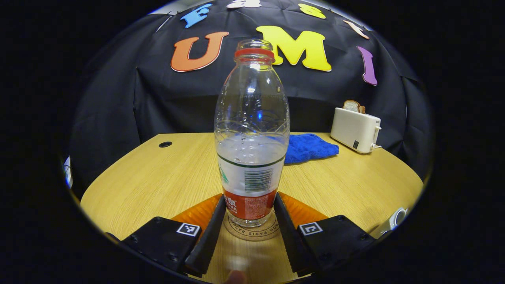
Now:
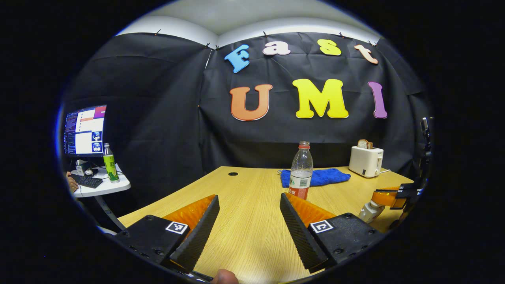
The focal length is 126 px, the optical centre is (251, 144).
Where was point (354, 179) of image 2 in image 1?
[344, 154]
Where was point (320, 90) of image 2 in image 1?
[294, 38]
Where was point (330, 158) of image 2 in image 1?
[304, 119]
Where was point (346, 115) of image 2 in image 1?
[328, 68]
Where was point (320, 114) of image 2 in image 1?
[292, 62]
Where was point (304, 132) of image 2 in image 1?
hidden
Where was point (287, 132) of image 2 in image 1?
hidden
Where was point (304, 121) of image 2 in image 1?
hidden
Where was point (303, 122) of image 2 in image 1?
hidden
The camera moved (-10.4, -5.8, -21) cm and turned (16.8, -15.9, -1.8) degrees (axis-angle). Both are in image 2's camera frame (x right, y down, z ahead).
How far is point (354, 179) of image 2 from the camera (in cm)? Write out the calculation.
Same point in image 1: (344, 154)
Lens distortion: too large to triangulate
Depth: about 39.5 cm
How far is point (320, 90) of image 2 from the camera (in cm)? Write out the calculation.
Same point in image 1: (294, 38)
Lens distortion: too large to triangulate
Depth: about 62.8 cm
